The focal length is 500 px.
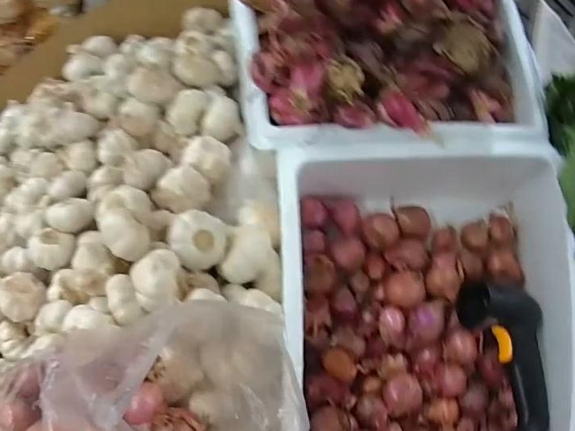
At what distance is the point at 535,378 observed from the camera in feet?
1.430

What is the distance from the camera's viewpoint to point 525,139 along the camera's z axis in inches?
17.69

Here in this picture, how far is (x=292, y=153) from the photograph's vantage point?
0.439 meters

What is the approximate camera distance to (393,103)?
42.4 cm

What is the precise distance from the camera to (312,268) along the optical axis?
504mm

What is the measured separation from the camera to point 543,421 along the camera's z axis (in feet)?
1.371

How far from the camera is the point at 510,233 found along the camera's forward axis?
1.704 feet
